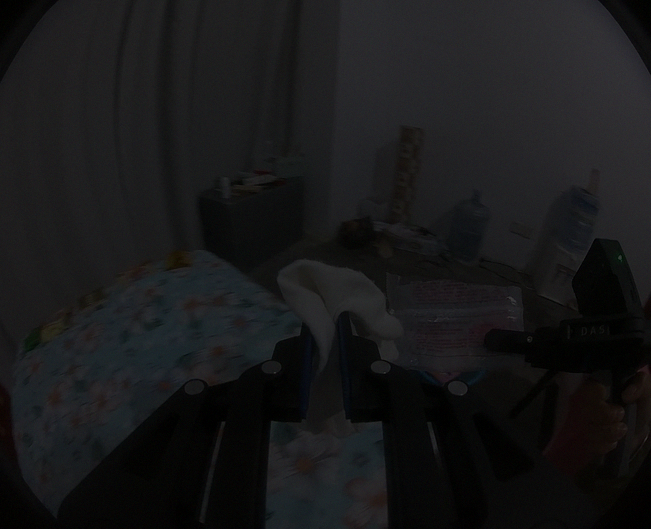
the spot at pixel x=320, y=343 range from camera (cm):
10.7
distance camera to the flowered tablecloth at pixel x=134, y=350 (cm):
26.5
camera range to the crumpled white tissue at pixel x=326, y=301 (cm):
12.3
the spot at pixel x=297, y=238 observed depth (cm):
159.9
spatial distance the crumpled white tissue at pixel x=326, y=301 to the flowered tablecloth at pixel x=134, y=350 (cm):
33.1
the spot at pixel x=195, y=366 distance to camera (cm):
26.7
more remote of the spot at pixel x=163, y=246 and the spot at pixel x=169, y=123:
spot at pixel x=163, y=246
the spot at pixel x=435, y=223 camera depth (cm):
172.2
